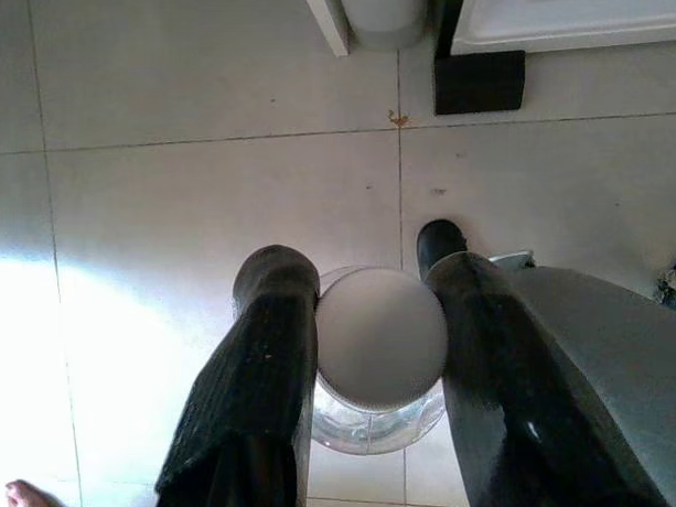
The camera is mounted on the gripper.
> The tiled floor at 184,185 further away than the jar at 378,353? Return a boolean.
True
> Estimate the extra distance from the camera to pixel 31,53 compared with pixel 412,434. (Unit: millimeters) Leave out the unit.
617
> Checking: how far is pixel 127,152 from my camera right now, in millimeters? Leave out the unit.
710
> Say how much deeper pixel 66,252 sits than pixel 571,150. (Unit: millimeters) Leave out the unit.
153
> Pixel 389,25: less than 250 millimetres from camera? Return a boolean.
False
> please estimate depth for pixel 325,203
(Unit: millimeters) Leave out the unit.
662
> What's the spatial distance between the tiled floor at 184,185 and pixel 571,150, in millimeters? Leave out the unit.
565
